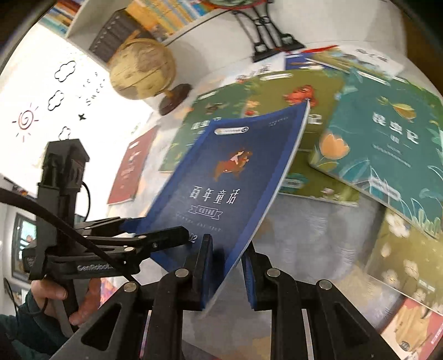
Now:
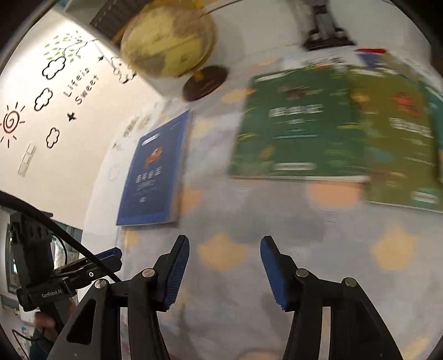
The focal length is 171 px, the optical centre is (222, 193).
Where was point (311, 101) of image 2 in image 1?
[217, 114]
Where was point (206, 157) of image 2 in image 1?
[154, 159]
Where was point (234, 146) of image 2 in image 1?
[167, 151]
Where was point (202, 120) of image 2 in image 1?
[160, 133]
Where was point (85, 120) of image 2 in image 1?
[94, 120]
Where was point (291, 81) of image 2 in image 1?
[216, 98]
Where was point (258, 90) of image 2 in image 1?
[194, 108]
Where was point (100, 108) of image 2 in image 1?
[109, 110]
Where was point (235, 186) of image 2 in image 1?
[160, 177]
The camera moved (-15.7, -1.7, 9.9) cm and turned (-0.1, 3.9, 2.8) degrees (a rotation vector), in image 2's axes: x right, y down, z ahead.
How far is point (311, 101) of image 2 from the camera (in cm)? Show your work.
Same point in image 1: (217, 114)
Lens distortion: too large to triangulate
Depth by eye ~ 18.4 cm
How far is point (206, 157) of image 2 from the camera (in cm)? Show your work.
Same point in image 1: (154, 159)
Lens distortion: too large to triangulate
Depth by eye ~ 24.9 cm
